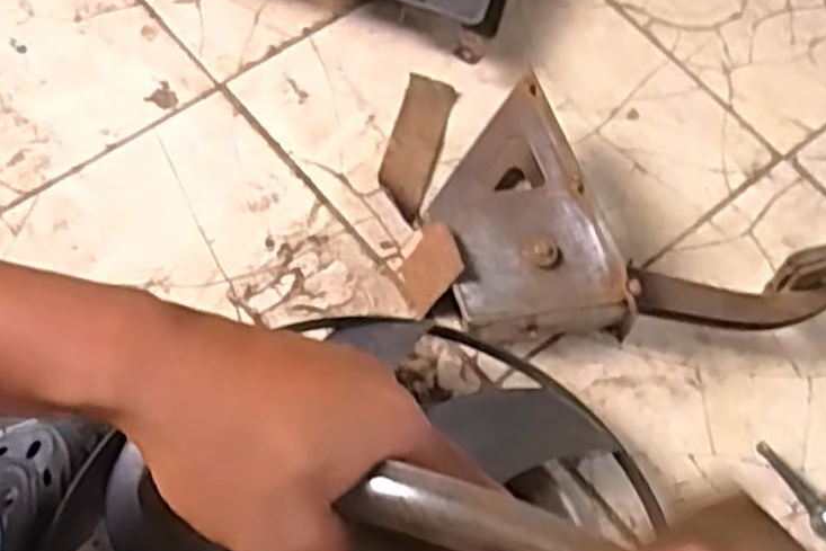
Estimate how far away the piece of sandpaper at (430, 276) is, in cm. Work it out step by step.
Opposite edges: (454, 236), (402, 296)
Real size ≈ 7.0 cm
Apparent size = √((454 − 402)² + (296 − 236)²) = 79 px
Focal length ≈ 880 px
Depth = focal length × real size / apparent size = 880 × 7.0 / 79 = 78.0 cm
